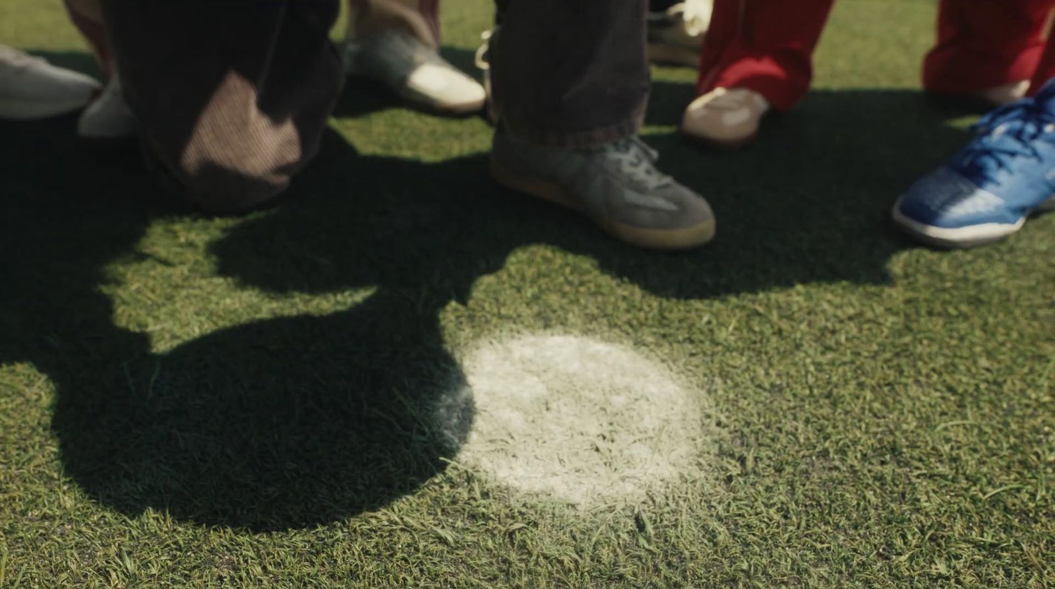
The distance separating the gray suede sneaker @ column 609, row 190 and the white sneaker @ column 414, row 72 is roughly forty-four centimetres.
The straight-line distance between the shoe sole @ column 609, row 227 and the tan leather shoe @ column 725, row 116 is thirty centimetres.
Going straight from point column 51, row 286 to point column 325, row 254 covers twenty-six centimetres.
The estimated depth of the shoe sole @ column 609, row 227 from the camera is one hundred four centimetres.
